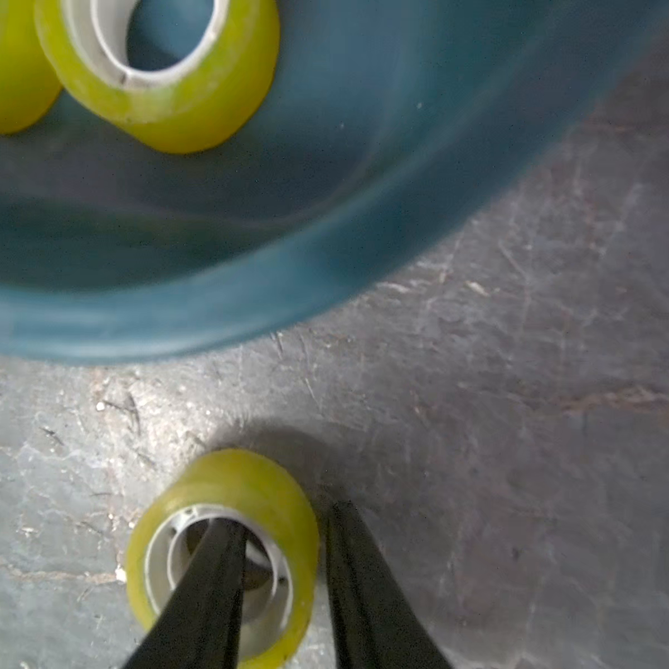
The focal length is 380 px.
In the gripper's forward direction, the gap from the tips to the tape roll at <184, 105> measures 1.1 in.
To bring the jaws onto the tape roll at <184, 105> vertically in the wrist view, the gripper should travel 3.6 in up.
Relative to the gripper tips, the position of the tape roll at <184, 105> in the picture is higher.
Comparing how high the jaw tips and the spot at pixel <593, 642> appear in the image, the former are higher.
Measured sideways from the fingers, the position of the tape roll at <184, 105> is 0.9 in left.
